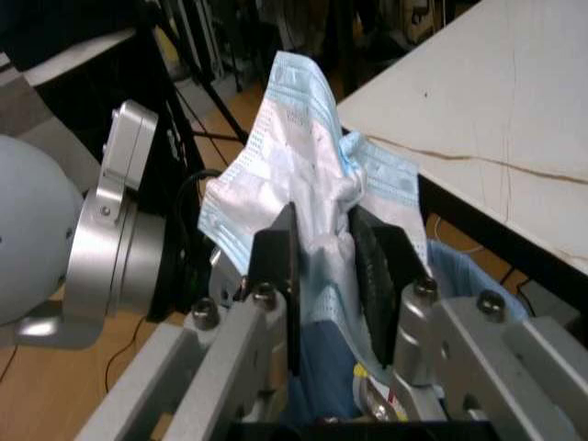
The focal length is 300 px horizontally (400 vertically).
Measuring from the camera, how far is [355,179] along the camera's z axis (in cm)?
13.8

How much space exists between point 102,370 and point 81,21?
1.065m

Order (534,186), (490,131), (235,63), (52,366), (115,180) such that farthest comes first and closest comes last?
1. (235,63)
2. (52,366)
3. (490,131)
4. (534,186)
5. (115,180)

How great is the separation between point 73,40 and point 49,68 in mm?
72

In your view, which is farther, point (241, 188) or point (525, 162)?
point (525, 162)

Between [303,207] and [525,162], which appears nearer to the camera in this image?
[303,207]

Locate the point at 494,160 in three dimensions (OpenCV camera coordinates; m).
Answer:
(0.201, -0.045, 0.291)

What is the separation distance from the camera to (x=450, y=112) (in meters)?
0.353

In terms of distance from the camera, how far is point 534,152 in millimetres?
282

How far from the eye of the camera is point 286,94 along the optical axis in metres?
0.160

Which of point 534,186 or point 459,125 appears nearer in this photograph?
point 534,186

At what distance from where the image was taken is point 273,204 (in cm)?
14.1

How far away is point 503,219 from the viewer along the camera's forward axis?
249mm

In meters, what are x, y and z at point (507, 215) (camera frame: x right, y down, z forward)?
(0.184, -0.004, 0.251)

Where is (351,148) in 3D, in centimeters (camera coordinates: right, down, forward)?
(3.0, -2.7, 14.9)

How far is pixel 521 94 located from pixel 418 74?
0.128m

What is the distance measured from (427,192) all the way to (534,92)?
160 millimetres

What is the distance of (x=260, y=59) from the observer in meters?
2.050

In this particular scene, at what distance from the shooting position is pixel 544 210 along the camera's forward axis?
24.3cm

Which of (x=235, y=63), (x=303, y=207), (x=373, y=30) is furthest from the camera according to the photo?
(x=235, y=63)

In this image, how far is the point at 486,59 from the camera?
402mm

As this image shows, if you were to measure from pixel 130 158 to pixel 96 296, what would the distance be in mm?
82
